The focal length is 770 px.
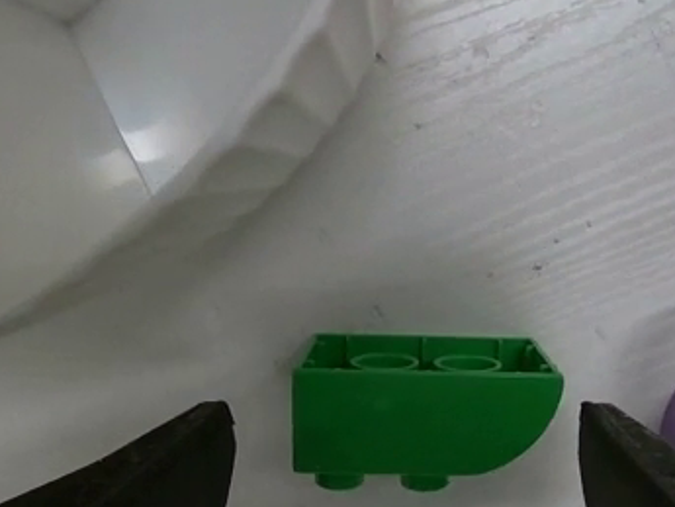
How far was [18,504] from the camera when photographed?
98 mm

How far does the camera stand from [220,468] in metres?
0.147

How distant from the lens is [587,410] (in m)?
0.139

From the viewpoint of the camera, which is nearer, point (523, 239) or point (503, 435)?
point (503, 435)

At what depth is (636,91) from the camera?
0.499 feet

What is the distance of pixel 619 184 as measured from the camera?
154mm

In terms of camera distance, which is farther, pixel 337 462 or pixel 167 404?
pixel 167 404

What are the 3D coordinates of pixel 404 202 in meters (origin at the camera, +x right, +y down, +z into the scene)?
(0.014, -0.010, 0.158)

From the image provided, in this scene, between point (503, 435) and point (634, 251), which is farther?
point (634, 251)

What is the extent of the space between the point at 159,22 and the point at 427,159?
0.056 m

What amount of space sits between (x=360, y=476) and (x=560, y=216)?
6.6 centimetres

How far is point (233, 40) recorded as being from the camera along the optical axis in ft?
0.485

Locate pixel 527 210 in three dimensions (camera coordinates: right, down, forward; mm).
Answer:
(39, -9, 156)

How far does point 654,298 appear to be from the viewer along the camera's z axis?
0.510ft

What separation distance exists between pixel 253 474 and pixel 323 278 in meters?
0.046

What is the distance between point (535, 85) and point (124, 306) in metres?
0.096

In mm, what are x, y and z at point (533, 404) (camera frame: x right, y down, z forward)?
(35, 27, 134)

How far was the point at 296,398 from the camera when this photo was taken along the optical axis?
0.449ft

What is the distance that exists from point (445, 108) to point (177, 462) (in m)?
0.085

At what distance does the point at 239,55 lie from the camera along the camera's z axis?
0.486 ft

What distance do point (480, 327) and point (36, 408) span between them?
97 millimetres
